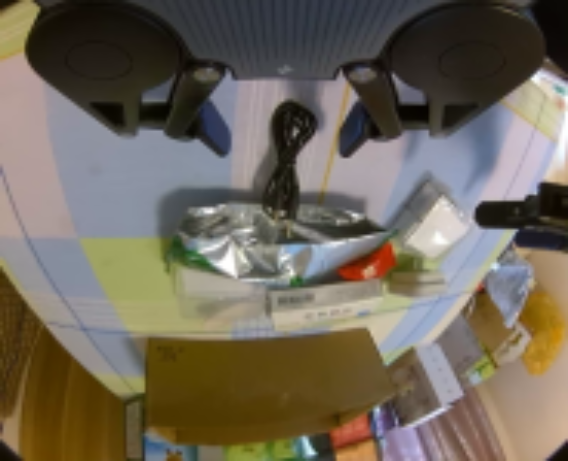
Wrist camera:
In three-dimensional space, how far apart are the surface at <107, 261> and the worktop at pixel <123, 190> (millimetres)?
88 millimeters

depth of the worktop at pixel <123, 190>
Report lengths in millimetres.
184 millimeters

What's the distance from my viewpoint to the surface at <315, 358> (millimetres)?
330 millimeters

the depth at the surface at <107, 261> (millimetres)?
219 millimeters

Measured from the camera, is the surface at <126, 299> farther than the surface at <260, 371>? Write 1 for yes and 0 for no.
0

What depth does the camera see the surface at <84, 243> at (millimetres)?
200 millimeters

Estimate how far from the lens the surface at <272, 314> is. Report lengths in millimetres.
262 millimeters

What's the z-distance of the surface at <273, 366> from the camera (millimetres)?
311 millimeters

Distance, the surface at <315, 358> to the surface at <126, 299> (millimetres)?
258 millimeters

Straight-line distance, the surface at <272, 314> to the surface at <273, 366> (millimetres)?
108 millimeters

